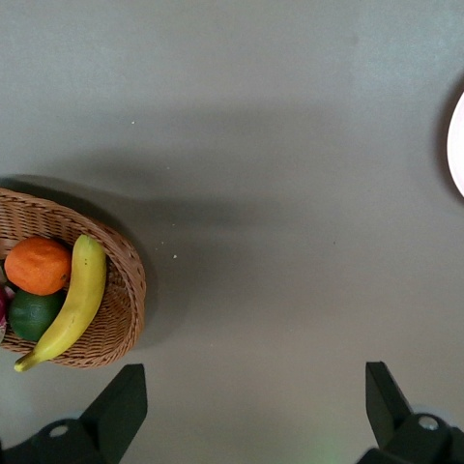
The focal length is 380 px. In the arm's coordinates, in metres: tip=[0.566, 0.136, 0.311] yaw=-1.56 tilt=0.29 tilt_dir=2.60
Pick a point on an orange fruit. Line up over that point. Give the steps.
Orange fruit: at (39, 263)
Where the gripper would land: (308, 192)
Offset right in the picture ≈ -0.323 m
Offset up in the picture ≈ -0.080 m
Picture right, in the arm's axes = (cos(yaw), sin(yaw)) = (cos(-1.56), sin(-1.56)) = (0.011, -1.000)
Picture up, in the arm's axes = (-sin(yaw), cos(yaw)) = (1.000, 0.011)
Move = offset right · picture right + offset up · picture up = -0.323 · (0.011, -1.000) + (-0.080) · (1.000, 0.011) = (-0.084, 0.322) m
Goal = tip + move = (0.566, 0.136) + (-0.084, 0.322) = (0.482, 0.458) m
Length of the move = √((-0.084)² + 0.322²) = 0.333 m
Lined up already (within 0.02 m)? 0.333 ≥ 0.02, so no
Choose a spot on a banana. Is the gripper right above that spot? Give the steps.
Banana: at (88, 275)
Where the gripper would land: (308, 192)
Offset right in the picture ≈ -0.275 m
Offset up in the picture ≈ -0.103 m
Picture right, in the arm's axes = (cos(yaw), sin(yaw)) = (cos(-1.56), sin(-1.56)) = (0.011, -1.000)
Picture up, in the arm's axes = (-sin(yaw), cos(yaw)) = (1.000, 0.011)
Move = offset right · picture right + offset up · picture up = -0.275 · (0.011, -1.000) + (-0.103) · (1.000, 0.011) = (-0.106, 0.274) m
Goal = tip + move = (0.566, 0.136) + (-0.106, 0.274) = (0.460, 0.410) m
Length of the move = √((-0.106)² + 0.274²) = 0.294 m
Lined up (within 0.02 m)? 0.294 ≥ 0.02, so no
